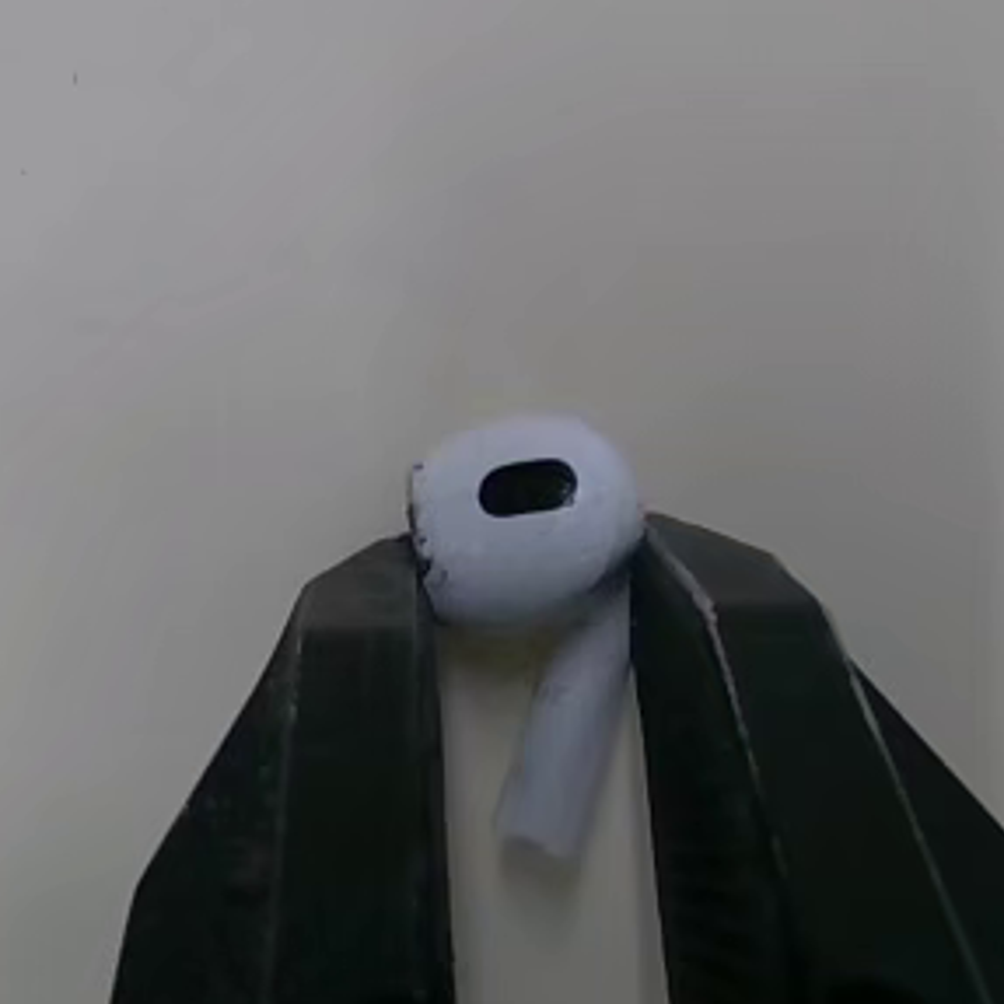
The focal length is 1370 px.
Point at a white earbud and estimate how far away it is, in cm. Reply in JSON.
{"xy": [526, 502], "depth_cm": 9.5}
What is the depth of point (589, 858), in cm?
9.5
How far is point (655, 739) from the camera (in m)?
0.09
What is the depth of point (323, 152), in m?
0.10
